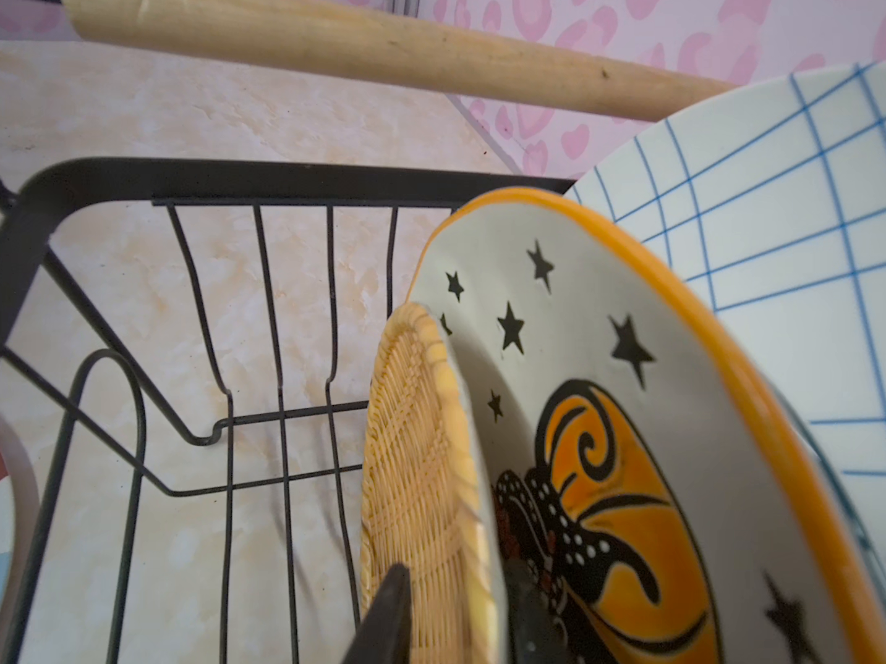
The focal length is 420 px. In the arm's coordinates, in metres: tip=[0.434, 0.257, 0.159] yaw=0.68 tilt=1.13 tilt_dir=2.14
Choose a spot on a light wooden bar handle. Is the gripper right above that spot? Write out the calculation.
Light wooden bar handle: pixel (207, 18)
Spot straight below the gripper: (449, 587)
Offset right in the image ≈ -0.078 m
Offset up in the image ≈ 0.120 m
Image right, in the arm's axes = (cos(yaw), sin(yaw)) = (cos(0.68), sin(0.68)) = (0.778, 0.629)
Image up, in the arm's axes = (-sin(yaw), cos(yaw)) = (-0.629, 0.778)
Move = offset right · image right + offset up · image up = -0.078 · (0.778, 0.629) + 0.120 · (-0.629, 0.778) = (-0.136, 0.044) m
New position = tip + move = (0.434, 0.257) + (-0.136, 0.044) = (0.298, 0.301) m
Distance to move = √((-0.136)² + 0.044²) = 0.143 m
Lined up (within 0.02 m)? 0.143 ≥ 0.02, so no
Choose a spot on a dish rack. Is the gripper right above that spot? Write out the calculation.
Dish rack: pixel (174, 183)
Spot straight below the gripper: (449, 587)
Offset right in the image ≈ -0.095 m
Offset up in the image ≈ 0.110 m
Image right, in the arm's axes = (cos(yaw), sin(yaw)) = (cos(0.68), sin(0.68)) = (0.778, 0.629)
Image up, in the arm's axes = (-sin(yaw), cos(yaw)) = (-0.629, 0.778)
Move = offset right · image right + offset up · image up = -0.095 · (0.778, 0.629) + 0.110 · (-0.629, 0.778) = (-0.143, 0.026) m
New position = tip + move = (0.434, 0.257) + (-0.143, 0.026) = (0.291, 0.283) m
Distance to move = √((-0.143)² + 0.026²) = 0.145 m
Lined up (within 0.02 m)? 0.145 ≥ 0.02, so no
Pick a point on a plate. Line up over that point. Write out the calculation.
Plate: pixel (838, 199)
Spot straight below the gripper: (449, 587)
Offset right in the image ≈ 0.093 m
Offset up in the image ≈ 0.079 m
Image right, in the arm's axes = (cos(yaw), sin(yaw)) = (cos(0.68), sin(0.68)) = (0.778, 0.629)
Image up, in the arm's axes = (-sin(yaw), cos(yaw)) = (-0.629, 0.778)
Move = offset right · image right + offset up · image up = 0.093 · (0.778, 0.629) + 0.079 · (-0.629, 0.778) = (0.023, 0.120) m
New position = tip + move = (0.434, 0.257) + (0.023, 0.120) = (0.457, 0.377) m
Distance to move = √(0.023² + 0.120²) = 0.122 m
Lined up before the move (within 0.02 m)? 0.122 ≥ 0.02, so no
